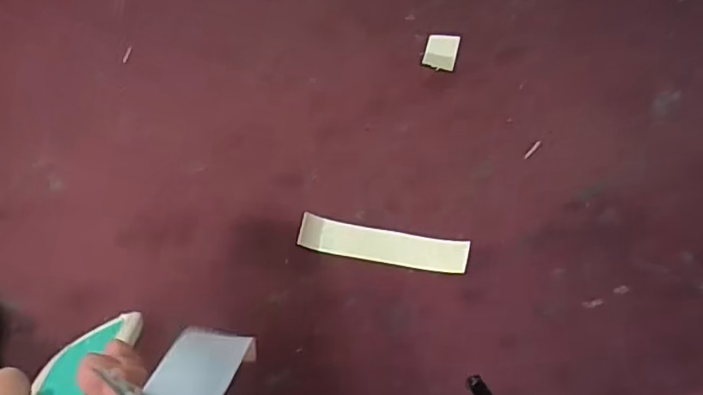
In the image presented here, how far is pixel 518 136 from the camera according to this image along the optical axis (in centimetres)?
47.6

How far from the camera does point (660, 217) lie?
0.437 m

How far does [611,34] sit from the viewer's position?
0.515 meters

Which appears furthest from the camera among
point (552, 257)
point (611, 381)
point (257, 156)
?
point (257, 156)

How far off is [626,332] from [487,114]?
197mm

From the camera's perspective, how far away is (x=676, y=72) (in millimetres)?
489

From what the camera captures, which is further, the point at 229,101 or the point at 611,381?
the point at 229,101

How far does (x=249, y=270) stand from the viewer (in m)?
0.428

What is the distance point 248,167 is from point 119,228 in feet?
0.354

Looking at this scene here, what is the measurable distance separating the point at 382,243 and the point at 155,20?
0.307 metres

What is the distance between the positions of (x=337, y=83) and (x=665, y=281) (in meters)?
0.295

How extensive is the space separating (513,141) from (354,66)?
0.494 feet

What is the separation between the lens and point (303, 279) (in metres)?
0.425

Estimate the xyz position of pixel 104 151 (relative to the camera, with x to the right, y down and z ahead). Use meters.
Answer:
(-0.199, -0.037, 0.478)

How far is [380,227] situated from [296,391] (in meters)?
0.131

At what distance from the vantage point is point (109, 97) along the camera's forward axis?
1.647 ft

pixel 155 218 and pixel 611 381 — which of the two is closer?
pixel 611 381

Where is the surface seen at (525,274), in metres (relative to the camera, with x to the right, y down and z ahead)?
(0.123, 0.054, 0.418)

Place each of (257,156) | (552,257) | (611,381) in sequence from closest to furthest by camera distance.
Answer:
(611,381)
(552,257)
(257,156)

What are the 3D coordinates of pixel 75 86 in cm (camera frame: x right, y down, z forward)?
(-23.7, -9.6, 50.9)

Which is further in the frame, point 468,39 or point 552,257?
point 468,39

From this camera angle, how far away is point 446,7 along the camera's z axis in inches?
21.23

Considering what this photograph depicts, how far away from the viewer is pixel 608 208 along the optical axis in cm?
44.3
